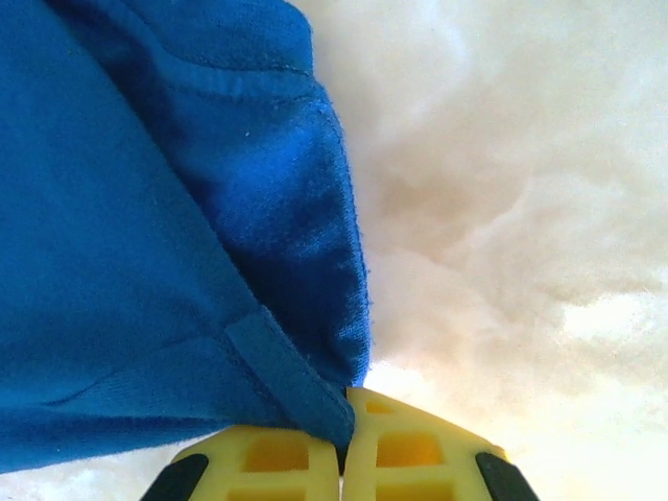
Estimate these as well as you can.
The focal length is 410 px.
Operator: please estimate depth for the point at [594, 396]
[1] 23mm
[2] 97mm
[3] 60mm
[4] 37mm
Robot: [2] 97mm
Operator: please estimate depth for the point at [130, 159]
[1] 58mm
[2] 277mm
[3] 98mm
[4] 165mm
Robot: [3] 98mm
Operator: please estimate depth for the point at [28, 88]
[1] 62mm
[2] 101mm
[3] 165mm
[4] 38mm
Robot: [2] 101mm
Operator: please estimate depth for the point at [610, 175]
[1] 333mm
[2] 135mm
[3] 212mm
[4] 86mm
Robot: [4] 86mm
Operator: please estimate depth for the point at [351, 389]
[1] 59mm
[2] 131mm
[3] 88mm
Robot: [3] 88mm
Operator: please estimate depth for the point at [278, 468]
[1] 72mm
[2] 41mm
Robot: [1] 72mm
